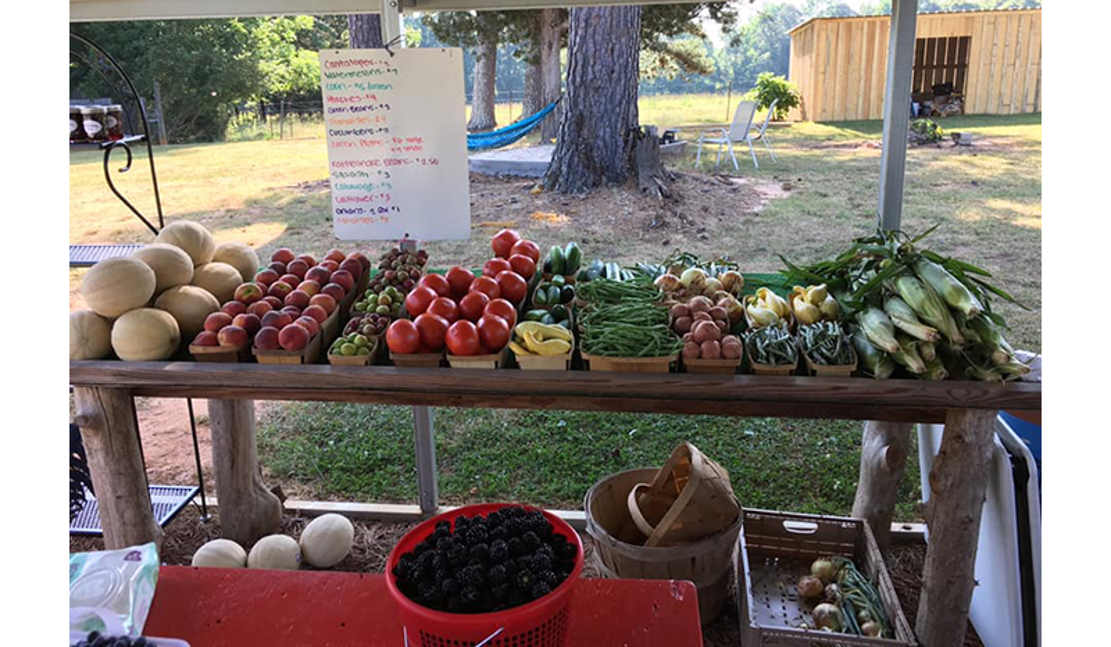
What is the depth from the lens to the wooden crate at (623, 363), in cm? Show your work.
Opposite edges: (582, 358), (675, 360)
Physical size across the line of sight: about 30.2 cm
Size in pixels = sqrt((675 - 582)^2 + (360 - 358)^2) = 93 px
Focal length: about 780 px
Distance = focal length * physical size / size in pixels = 780 * 30.2 / 93 = 253.3 cm
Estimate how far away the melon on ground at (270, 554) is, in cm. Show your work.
Opposite edges: (248, 552), (301, 552)
Physical size across the line of sight: about 22.5 cm
Size in pixels = 301 - 248 = 53 px
Distance = focal length * physical size / size in pixels = 780 * 22.5 / 53 = 331.1 cm
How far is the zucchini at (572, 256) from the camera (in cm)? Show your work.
Opposite edges: (572, 242), (572, 275)
Physical size across the line of sight: about 14.2 cm
Size in pixels = 275 - 242 = 33 px
Distance = focal length * physical size / size in pixels = 780 * 14.2 / 33 = 335.6 cm
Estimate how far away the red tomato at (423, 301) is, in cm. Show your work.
Opposite edges: (431, 288), (408, 315)
Physical size across the line of sight: about 12.8 cm
Size in pixels = sqrt((431 - 408)^2 + (315 - 288)^2) = 35 px
Distance = focal length * physical size / size in pixels = 780 * 12.8 / 35 = 285.3 cm
